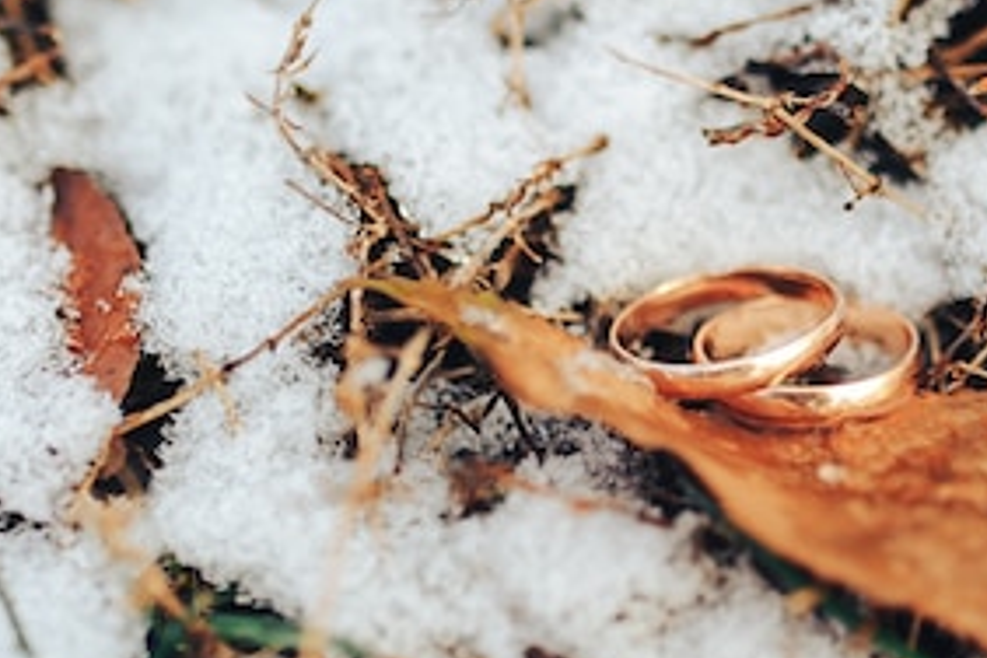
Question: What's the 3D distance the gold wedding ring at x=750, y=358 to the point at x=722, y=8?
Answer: about 1.7in

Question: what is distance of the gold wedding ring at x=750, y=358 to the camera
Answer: about 7.3in

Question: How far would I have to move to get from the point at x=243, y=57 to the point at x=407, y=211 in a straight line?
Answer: about 1.1in

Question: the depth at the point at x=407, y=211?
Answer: about 7.9in

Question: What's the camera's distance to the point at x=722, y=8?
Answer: about 8.4in

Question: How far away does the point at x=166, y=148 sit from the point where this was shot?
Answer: about 8.2in

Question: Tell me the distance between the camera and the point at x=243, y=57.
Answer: about 8.4in

